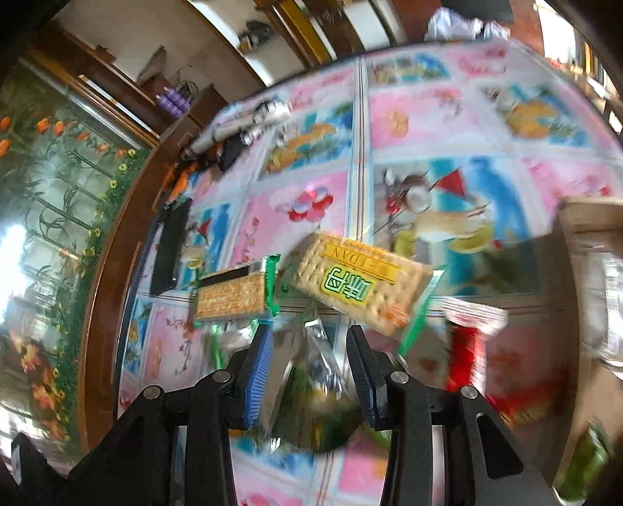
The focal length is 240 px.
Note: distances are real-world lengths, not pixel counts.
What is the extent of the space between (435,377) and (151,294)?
1.273 feet

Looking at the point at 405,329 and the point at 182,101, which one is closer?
the point at 405,329

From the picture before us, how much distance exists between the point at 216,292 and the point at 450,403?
0.204 m

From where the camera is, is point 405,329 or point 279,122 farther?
point 279,122

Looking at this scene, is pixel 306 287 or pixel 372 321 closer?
pixel 372 321

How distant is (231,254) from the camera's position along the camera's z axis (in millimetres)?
253

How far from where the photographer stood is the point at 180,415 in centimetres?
6.1

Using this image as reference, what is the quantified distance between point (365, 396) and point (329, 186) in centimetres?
19.0

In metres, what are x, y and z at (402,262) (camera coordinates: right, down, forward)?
(0.058, -0.004, 0.138)

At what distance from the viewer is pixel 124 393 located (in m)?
0.278

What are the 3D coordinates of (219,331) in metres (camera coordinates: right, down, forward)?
(-0.081, 0.058, 0.206)

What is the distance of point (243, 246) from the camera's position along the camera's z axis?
24.8 cm

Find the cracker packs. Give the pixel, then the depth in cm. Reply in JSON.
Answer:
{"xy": [361, 288], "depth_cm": 14.5}

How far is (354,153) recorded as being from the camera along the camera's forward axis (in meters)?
0.222

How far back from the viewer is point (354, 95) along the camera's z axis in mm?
269

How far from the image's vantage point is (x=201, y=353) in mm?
223

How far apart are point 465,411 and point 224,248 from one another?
264 mm

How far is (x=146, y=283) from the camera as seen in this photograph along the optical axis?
34.7 cm
